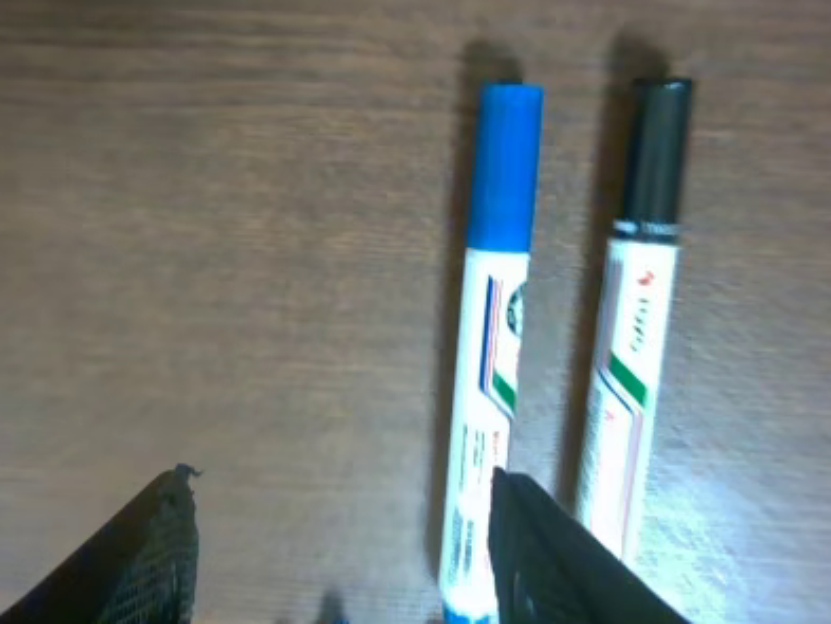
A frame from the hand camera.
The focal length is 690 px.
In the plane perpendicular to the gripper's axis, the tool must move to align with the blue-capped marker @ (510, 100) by 1.4 inches right and 1.5 inches up.
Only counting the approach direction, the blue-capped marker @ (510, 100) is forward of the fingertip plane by 3.3 inches.
